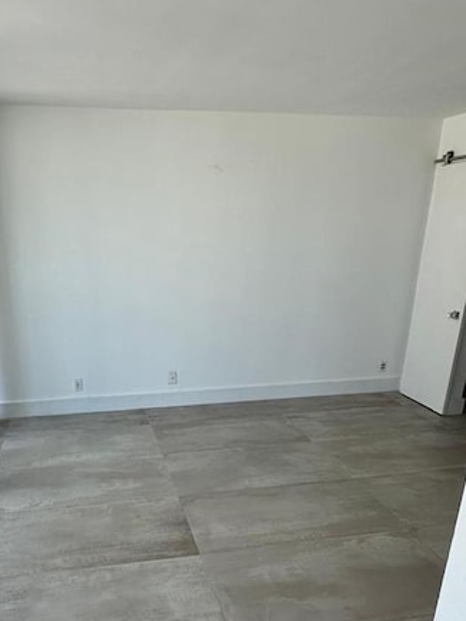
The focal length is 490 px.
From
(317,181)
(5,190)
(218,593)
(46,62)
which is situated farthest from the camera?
(317,181)

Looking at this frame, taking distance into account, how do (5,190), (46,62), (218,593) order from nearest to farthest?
(218,593)
(46,62)
(5,190)

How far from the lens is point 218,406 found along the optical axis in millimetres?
4631

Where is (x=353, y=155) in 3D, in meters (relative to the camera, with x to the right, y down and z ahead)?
(0.99, -1.25, 4.78)

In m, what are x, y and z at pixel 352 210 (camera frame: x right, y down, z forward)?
(1.02, -0.82, 4.87)

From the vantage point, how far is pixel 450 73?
3434 millimetres

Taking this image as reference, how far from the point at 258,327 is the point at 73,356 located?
1.75 m

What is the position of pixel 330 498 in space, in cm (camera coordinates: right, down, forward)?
(62, 124, 309)

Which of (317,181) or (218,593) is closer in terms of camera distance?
(218,593)

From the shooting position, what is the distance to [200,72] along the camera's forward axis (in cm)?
317

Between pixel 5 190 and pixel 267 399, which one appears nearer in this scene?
pixel 5 190

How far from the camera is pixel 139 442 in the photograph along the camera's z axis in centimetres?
375

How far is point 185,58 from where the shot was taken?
9.48 feet

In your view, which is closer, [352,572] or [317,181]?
[352,572]

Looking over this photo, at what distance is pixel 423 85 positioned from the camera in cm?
369

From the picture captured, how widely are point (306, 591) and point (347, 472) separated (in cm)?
137

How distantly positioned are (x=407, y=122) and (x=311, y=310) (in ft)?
5.74

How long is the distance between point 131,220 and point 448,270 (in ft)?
9.18

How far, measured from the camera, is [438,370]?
4.76 meters

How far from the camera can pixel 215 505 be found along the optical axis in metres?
2.89

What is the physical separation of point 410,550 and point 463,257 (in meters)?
2.76

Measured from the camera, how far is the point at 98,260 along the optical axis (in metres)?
4.18

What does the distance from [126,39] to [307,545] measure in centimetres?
272
